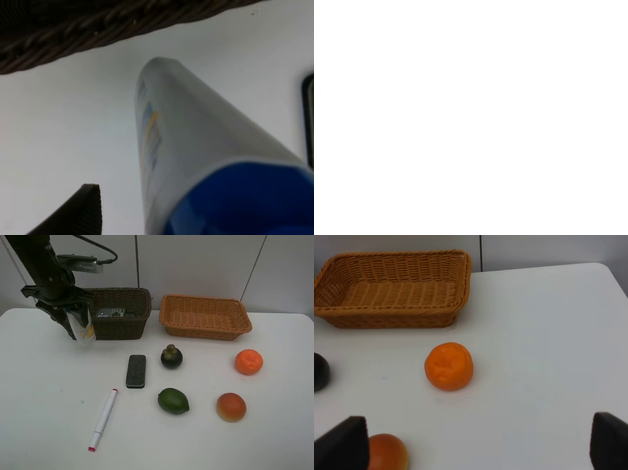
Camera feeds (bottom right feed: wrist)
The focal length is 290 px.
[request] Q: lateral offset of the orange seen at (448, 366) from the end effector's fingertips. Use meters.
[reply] 0.034 meters to the left.
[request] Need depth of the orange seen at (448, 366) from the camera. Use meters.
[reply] 0.418 meters.
